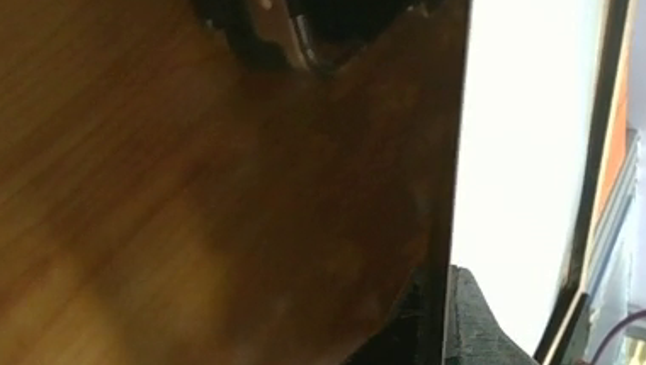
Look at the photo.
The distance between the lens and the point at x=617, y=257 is 720 mm.
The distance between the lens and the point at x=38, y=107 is 149 mm.
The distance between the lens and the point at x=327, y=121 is 231 mm.
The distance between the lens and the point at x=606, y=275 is 683 mm.
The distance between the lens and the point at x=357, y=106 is 243 mm.
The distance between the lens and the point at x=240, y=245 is 208 mm.
